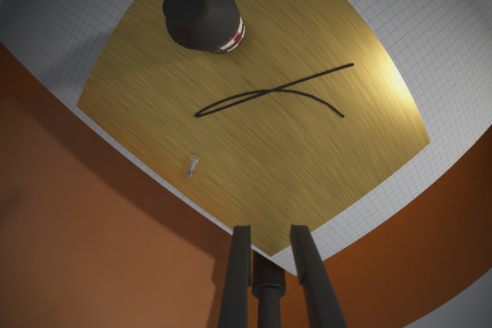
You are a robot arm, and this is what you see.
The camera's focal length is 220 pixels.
| the bolt from gripper fingertips | 26.1cm |
| the bottle from gripper fingertips | 15.1cm |
| the spot at 75,75 from gripper fingertips | 40.3cm |
| the spot at 132,101 from gripper fingertips | 30.7cm |
